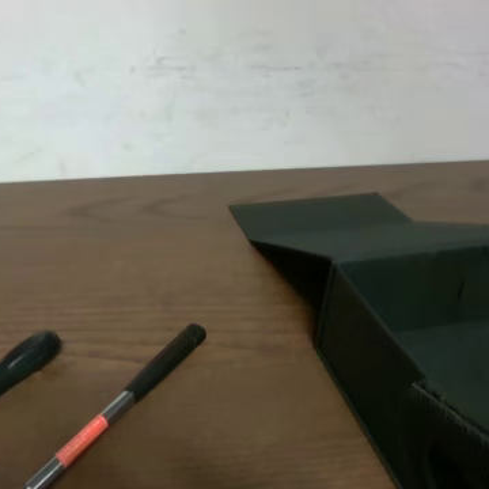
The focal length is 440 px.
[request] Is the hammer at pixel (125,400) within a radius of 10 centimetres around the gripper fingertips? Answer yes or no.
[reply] no
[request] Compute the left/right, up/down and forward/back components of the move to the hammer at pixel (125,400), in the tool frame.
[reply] 4.1 centimetres to the left, 14.5 centimetres down, 14.3 centimetres forward
